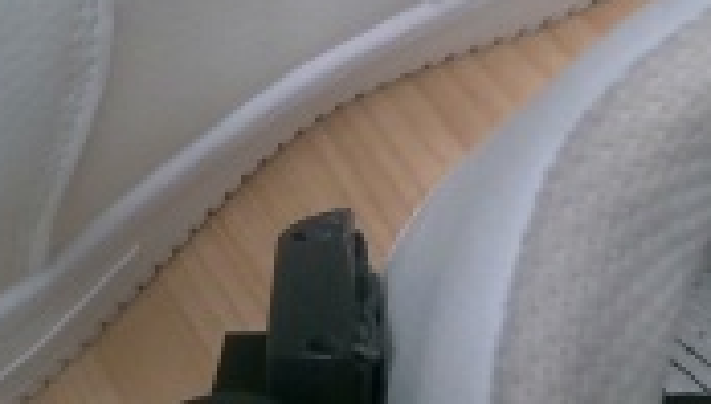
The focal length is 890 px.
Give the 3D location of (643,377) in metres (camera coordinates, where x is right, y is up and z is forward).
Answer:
(0.021, -0.013, 0.065)

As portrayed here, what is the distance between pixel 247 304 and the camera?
0.578 ft

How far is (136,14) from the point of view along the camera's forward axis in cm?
11.6

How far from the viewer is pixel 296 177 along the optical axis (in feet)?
0.600

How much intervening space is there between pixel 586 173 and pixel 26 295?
4.38 inches

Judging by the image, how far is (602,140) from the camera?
0.065m

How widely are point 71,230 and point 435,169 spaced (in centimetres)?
7.2

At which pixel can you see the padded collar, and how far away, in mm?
(627,365), 65 mm

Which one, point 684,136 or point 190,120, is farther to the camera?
point 190,120

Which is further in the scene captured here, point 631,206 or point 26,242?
point 26,242

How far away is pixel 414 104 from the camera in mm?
183

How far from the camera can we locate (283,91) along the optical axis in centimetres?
15.4

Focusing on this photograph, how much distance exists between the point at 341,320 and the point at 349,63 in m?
0.079

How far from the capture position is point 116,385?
176 mm

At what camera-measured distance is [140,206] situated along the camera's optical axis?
0.151m

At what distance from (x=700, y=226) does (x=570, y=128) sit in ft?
0.040

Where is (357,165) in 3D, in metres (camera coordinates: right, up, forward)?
(0.000, 0.007, 0.181)

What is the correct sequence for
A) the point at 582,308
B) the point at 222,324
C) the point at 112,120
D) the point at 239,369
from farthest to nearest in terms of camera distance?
the point at 222,324, the point at 112,120, the point at 239,369, the point at 582,308
